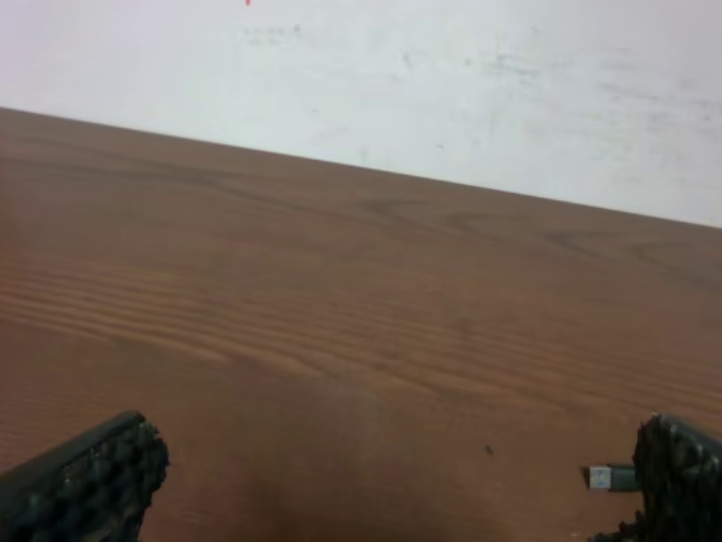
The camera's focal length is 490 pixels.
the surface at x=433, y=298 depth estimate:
39.6cm
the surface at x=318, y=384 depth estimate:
31.0cm
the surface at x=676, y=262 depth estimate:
49.2cm
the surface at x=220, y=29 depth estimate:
54.1cm
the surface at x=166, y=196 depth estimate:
48.9cm
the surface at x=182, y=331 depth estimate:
33.7cm
